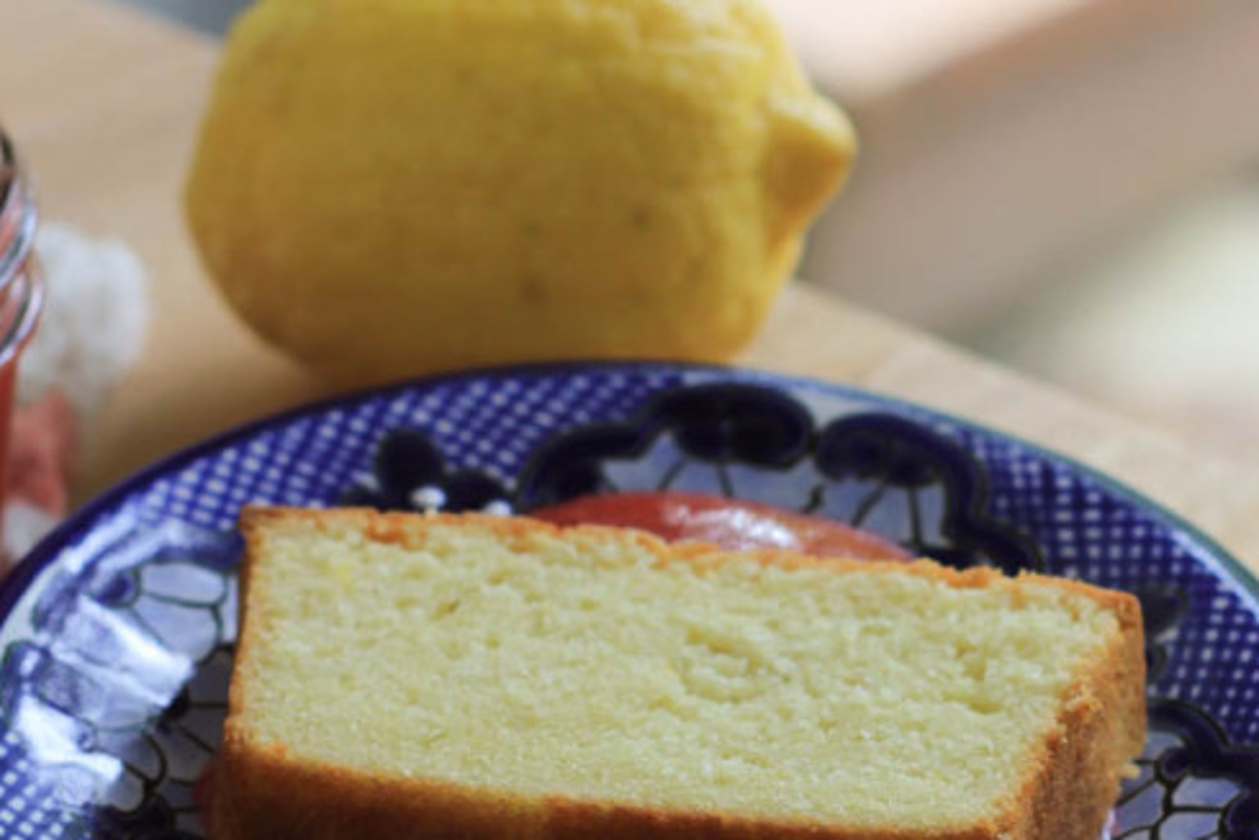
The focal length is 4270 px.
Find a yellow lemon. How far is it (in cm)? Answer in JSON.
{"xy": [507, 147], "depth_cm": 64.7}
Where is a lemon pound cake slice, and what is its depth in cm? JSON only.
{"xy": [671, 738], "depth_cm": 55.9}
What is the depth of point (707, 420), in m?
0.653
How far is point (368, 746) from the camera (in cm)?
55.6
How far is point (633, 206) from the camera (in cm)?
65.2
